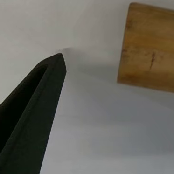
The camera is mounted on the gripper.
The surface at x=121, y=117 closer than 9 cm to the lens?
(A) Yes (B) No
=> (B)
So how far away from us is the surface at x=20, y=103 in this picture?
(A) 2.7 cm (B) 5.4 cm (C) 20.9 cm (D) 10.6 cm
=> (D)
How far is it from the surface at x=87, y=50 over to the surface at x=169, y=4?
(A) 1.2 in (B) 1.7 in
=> (B)
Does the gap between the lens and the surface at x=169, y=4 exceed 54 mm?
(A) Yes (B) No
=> (A)
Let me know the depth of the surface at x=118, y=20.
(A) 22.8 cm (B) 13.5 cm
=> (B)
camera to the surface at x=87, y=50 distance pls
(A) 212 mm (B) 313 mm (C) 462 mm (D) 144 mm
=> (D)
